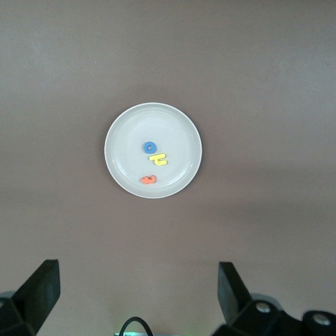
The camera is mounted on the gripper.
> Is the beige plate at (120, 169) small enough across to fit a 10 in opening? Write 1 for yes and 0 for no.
1
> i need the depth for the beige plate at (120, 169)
581 mm
